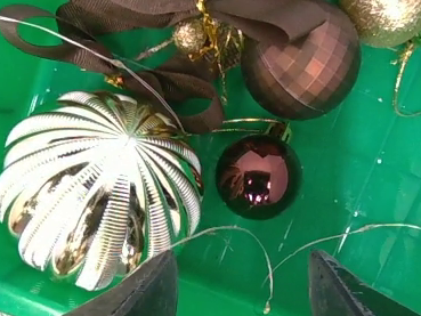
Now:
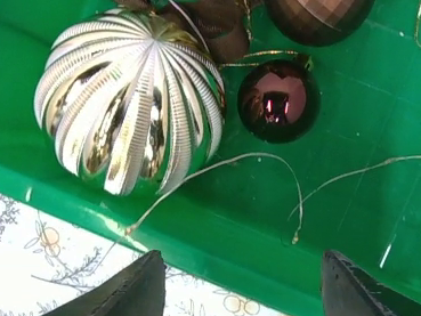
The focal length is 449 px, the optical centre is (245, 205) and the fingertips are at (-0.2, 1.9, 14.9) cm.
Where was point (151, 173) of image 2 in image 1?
[128, 269]
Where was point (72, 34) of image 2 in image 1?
[36, 128]
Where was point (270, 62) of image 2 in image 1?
[250, 138]
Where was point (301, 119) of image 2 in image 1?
[284, 197]
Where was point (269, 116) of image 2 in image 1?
[250, 195]
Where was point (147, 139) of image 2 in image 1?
[125, 238]
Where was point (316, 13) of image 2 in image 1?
[299, 96]
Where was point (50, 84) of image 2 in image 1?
[13, 183]
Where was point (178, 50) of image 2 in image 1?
[153, 145]
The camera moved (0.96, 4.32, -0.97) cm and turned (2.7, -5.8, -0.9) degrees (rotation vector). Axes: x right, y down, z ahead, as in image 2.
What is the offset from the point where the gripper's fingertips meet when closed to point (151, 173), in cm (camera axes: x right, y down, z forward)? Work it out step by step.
Match in image 1: (128, 269)
Lens distortion: small
Without the rotation = (128, 269) rotated by (-2.7, 5.8, 0.9) degrees = (174, 288)
Parallax in y = 288 - 173 = 115 px
Pixels from centre = 288 - 205 = 83 px
Depth = (focal length × move down - pixels from centre × move ahead) / parallax = (449 × 4.32 - 83 × (-0.97)) / 115 = (1939.68 - (-80.51)) / 115 = 2020.19 / 115 = 17.6 cm
Right of the camera = (x - centre x) × depth / focal length = (151 - 245) × 17.6 / 449 = -3.7 cm
Down from the camera = (y - centre y) × depth / focal length = (173 - 205) × 17.6 / 449 = -1.3 cm
From the fingertips = (right, down, depth) - fingertips = (-3.7, -1.3, 17.6) - (-0.2, 1.9, 14.9) = (-3.5, -3.2, 2.7) cm
Between the fingers? no
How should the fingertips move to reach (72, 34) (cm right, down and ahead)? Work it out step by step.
Match in image 1: (36, 128)
Lens distortion: small
Without the rotation = (36, 128) rotated by (-2.7, 5.8, 0.9) degrees = (91, 150)
Parallax in y = 150 - 34 = 116 px
Pixels from centre = 150 - 205 = -55 px
Depth = (focal length × move down - pixels from centre × move ahead) / parallax = (449 × 4.32 - (-55) × (-0.97)) / 116 = (1939.68 - 53.35) / 116 = 1886.33 / 116 = 16.3 cm
Right of the camera = (x - centre x) × depth / focal length = (72 - 245) × 16.3 / 449 = -6.3 cm
Down from the camera = (y - centre y) × depth / focal length = (34 - 205) × 16.3 / 449 = -6.2 cm
From the fingertips = (right, down, depth) - fingertips = (-6.3, -6.2, 16.3) - (-0.2, 1.9, 14.9) = (-6.1, -8.1, 1.4) cm
Between the fingers? no
